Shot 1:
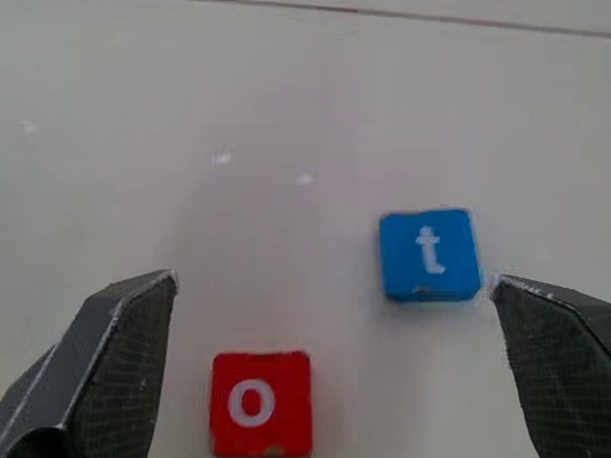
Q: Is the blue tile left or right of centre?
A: right
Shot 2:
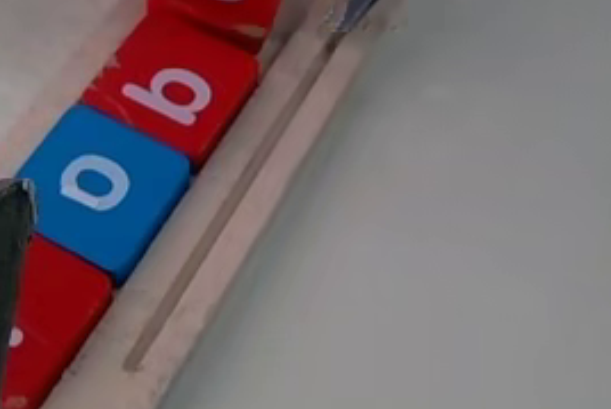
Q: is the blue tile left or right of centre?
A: left
